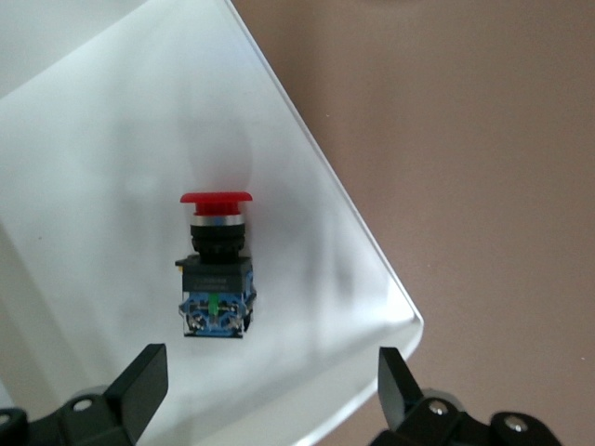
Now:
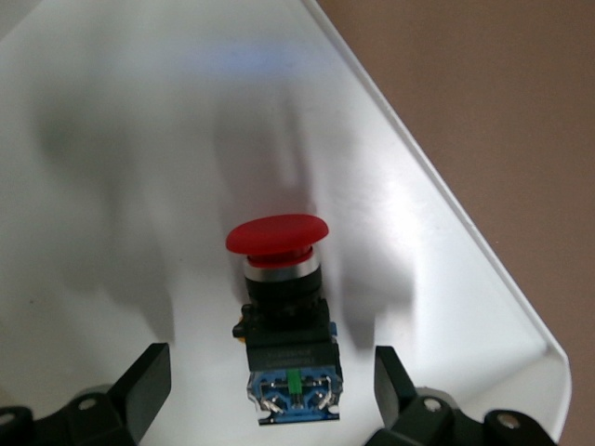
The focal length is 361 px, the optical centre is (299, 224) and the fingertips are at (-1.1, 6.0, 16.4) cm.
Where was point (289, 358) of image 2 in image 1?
[210, 284]
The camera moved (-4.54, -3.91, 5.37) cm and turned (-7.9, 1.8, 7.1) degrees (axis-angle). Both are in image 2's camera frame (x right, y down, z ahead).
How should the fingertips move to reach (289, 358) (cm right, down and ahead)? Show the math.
Match in image 1: (210, 284)
Lens distortion: small
Without the rotation = (210, 284) rotated by (7.9, -1.8, -7.1) degrees = (204, 245)
Disparity in y = 245 - 358 = -113 px
Pixels from centre = 245 - 224 = 21 px
Depth = (focal length * move down - pixels from centre * move ahead) / disparity = (361 * (-3.91) - 21 * 5.37) / (-113) = (-1411.51 - 112.77) / (-113) = -1524.28 / (-113) = 13.5 cm
Right of the camera = (x - centre x) * depth / focal length = (289 - 299) * 13.5 / 361 = -0.4 cm
Down from the camera = (y - centre y) * depth / focal length = (358 - 224) * 13.5 / 361 = 5.0 cm
Offset = (right, down, depth) - fingertips = (-0.4, 5.0, 13.5) - (-1.1, 6.0, 16.4) = (0.7, -1.0, -2.9) cm
Between the fingers? maybe
